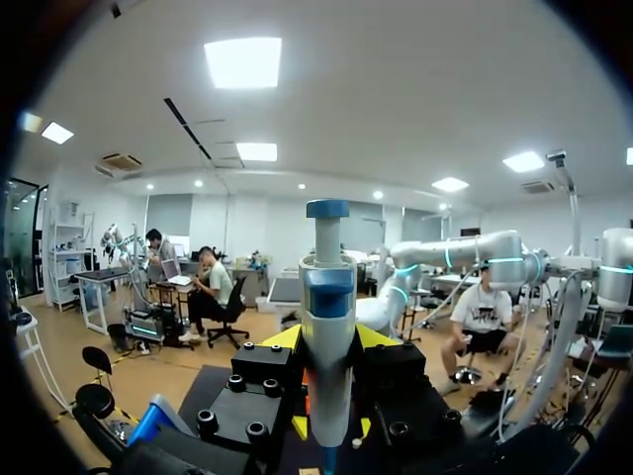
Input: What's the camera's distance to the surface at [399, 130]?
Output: 2.131 meters
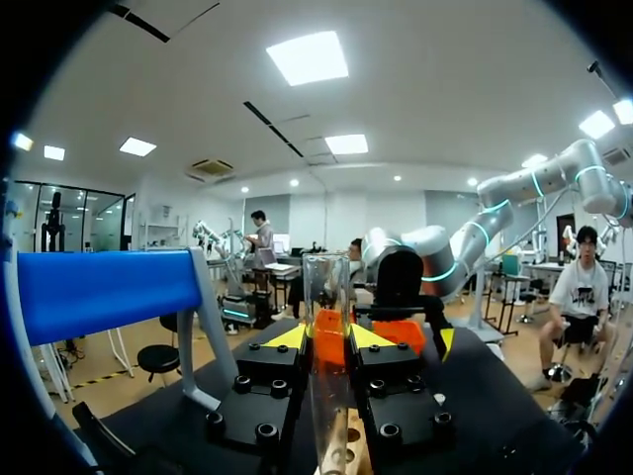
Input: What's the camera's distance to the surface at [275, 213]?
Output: 5.832 meters
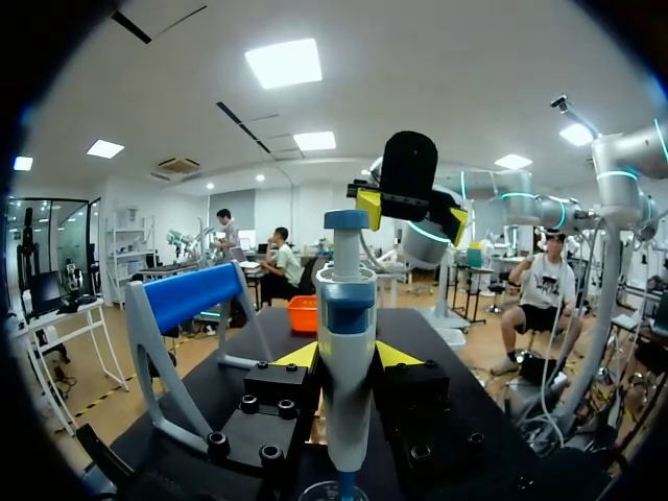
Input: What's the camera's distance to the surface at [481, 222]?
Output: 5.427 meters
